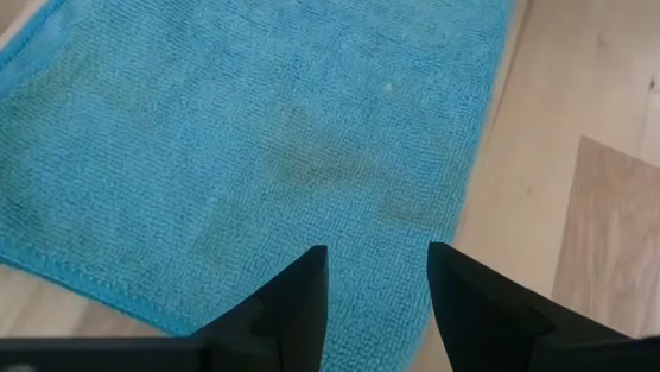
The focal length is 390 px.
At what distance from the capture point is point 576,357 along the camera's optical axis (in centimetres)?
4.7

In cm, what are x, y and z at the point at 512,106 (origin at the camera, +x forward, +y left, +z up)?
(18.5, -8.9, 3.9)

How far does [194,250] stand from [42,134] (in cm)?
7.9

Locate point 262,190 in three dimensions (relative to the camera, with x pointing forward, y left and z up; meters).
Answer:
(0.158, 0.027, -0.002)

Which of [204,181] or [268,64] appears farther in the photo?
[268,64]

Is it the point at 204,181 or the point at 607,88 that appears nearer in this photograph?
the point at 204,181

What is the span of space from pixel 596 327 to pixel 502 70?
0.16 m

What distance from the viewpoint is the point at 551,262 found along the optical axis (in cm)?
15.9

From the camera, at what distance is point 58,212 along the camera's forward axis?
0.483 feet

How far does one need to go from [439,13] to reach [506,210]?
0.358 ft

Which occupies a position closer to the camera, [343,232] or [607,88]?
[343,232]

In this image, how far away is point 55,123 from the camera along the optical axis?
160 millimetres

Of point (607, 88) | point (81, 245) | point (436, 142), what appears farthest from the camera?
point (607, 88)

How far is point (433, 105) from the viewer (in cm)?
18.0

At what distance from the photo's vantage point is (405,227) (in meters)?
0.16

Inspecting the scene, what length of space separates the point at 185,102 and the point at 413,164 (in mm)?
103

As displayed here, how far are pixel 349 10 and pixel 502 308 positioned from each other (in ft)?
0.56

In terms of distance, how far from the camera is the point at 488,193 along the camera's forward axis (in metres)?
0.17

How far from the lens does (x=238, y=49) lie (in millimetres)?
181

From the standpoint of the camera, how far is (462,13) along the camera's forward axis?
203 millimetres

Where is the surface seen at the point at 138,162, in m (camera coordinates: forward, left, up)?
(0.157, 0.077, 0.010)

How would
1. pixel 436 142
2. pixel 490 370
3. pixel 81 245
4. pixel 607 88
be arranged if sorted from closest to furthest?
pixel 490 370 < pixel 81 245 < pixel 436 142 < pixel 607 88

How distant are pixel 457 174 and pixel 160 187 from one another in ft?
0.41
